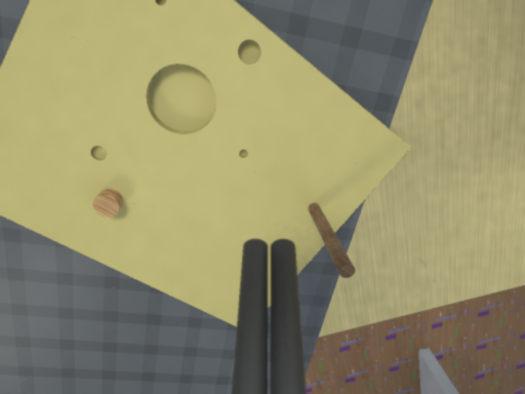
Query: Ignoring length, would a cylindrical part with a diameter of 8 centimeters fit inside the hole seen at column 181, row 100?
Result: Nope
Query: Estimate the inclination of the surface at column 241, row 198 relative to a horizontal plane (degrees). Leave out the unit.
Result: 0
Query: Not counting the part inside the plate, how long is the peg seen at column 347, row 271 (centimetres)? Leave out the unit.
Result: 7
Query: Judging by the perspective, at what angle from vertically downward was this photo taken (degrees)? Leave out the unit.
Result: 25
